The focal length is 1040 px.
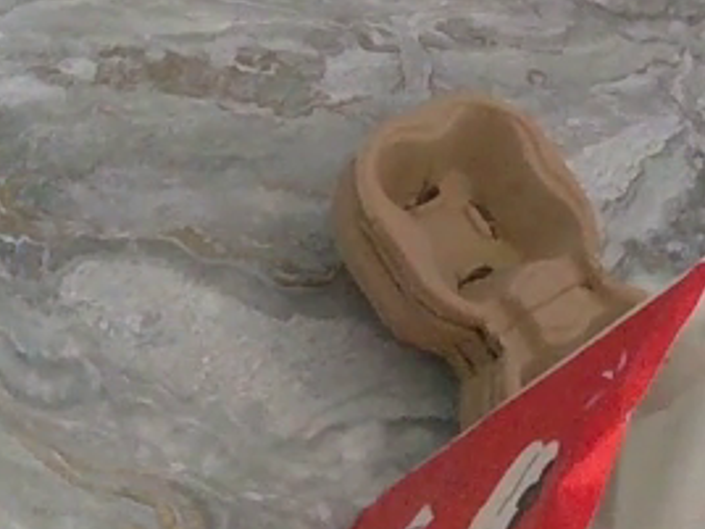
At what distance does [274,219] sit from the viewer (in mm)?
518

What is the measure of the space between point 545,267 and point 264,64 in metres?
0.20

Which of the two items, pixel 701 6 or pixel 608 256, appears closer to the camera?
pixel 608 256

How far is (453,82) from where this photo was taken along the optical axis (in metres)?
0.60

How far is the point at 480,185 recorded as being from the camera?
1.655 feet

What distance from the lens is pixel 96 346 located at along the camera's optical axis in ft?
1.52

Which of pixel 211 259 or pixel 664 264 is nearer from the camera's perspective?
pixel 211 259

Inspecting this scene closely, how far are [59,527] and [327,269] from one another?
0.17m

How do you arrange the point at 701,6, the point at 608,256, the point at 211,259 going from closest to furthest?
1. the point at 211,259
2. the point at 608,256
3. the point at 701,6

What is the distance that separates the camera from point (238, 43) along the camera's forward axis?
21.89 inches

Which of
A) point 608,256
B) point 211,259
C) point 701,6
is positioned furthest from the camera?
point 701,6

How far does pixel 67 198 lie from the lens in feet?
1.60

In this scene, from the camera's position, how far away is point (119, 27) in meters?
0.54

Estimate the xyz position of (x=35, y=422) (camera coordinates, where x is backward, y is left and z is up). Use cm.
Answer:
(-44.2, 12.5, -6.2)

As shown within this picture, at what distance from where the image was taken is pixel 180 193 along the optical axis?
50.7 centimetres

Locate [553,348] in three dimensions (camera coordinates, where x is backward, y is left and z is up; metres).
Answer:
(-0.445, -0.087, -0.036)

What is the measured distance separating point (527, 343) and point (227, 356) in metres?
0.14

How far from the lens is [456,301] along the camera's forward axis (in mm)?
434

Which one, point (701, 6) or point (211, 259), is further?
point (701, 6)

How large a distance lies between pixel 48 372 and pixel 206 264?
0.277ft

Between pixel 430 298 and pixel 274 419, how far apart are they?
0.09 m

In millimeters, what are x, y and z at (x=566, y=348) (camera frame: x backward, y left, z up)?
(-448, -94, -36)

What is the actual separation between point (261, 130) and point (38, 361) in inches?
6.33
